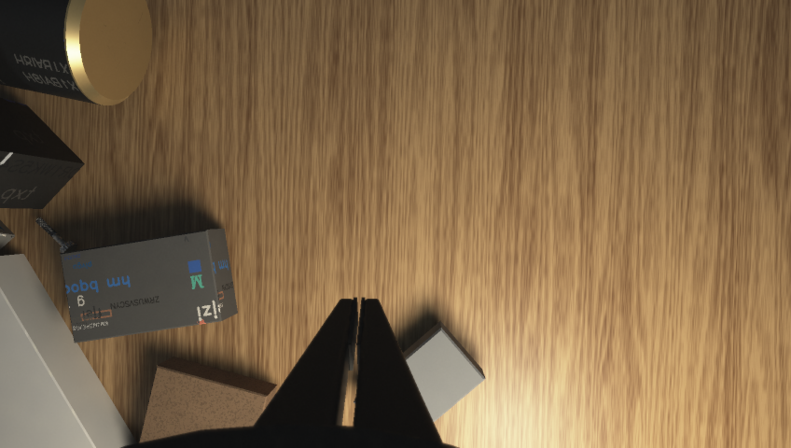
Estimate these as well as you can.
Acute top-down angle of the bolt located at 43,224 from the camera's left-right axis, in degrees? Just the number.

42

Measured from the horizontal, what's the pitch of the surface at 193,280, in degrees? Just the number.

0

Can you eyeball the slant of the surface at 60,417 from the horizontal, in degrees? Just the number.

0

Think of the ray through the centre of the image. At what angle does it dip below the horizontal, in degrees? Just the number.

86

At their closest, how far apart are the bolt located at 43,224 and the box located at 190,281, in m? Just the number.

0.007

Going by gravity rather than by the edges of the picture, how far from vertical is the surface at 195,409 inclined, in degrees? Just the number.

90

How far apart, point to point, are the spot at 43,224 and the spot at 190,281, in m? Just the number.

0.109

